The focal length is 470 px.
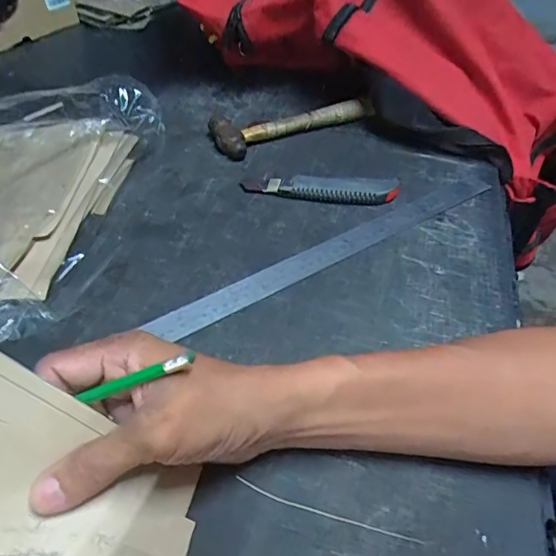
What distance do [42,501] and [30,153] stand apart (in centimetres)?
40.4

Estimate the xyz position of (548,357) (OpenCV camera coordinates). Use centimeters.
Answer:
(17.3, 5.1, 30.0)

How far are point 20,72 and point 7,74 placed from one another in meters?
0.025

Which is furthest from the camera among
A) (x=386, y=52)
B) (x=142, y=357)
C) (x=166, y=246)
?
(x=386, y=52)

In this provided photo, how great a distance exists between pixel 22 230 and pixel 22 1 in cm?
62.7

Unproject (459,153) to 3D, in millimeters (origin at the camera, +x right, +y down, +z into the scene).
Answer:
(224, -153, 580)

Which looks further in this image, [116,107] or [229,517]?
[116,107]

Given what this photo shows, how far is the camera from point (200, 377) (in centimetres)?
25.8

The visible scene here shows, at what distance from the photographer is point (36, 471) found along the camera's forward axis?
0.236 meters

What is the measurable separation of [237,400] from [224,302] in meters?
0.148

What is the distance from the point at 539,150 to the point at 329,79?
14.07 inches

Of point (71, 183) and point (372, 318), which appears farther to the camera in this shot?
point (71, 183)

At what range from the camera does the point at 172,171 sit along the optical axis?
21.07 inches

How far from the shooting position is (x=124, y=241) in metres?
0.450

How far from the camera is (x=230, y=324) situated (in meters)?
0.380

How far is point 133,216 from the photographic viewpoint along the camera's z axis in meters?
0.478

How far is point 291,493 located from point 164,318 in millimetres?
169

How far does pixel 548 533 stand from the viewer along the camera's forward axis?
29.7 centimetres

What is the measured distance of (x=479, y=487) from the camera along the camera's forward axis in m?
0.299

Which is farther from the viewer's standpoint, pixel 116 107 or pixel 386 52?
pixel 386 52

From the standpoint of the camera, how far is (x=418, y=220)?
1.587ft

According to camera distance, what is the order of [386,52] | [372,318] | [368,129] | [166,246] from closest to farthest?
1. [372,318]
2. [166,246]
3. [368,129]
4. [386,52]

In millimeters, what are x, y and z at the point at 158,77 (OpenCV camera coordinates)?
(-229, -384, 901)
